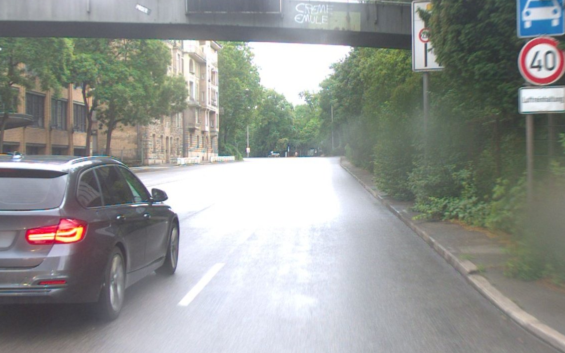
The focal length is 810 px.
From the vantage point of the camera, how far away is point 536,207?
10998 mm

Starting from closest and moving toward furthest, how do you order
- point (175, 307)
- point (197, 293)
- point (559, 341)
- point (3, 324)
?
point (3, 324)
point (559, 341)
point (175, 307)
point (197, 293)

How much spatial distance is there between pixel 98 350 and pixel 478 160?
1053 centimetres

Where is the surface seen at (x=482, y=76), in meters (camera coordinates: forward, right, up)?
(11.37, 2.86, 1.35)

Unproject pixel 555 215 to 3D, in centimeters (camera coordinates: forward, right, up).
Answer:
(1062, 366, -50)

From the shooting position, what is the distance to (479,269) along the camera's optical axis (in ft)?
32.4

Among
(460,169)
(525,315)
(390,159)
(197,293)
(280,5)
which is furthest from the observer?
(390,159)

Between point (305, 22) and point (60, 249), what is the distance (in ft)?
52.4

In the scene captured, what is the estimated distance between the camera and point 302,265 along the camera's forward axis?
1131cm

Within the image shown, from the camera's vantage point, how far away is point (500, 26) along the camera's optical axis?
11.2 meters

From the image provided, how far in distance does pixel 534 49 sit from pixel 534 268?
274 cm

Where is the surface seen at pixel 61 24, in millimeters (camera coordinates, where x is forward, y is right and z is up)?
(21262, -5685, 3757)

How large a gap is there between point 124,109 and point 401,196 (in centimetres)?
5846

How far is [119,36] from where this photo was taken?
76.8ft

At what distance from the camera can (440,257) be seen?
12059 millimetres

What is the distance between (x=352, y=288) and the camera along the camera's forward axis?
943 centimetres

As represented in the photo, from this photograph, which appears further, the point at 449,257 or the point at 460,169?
the point at 460,169

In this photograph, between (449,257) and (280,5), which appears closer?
(449,257)

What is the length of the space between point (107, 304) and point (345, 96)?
39.1 meters

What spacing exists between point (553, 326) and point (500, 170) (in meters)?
7.06

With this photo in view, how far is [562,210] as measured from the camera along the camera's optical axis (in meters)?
10.6

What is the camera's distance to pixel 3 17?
835 inches

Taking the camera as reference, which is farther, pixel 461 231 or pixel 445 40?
pixel 461 231
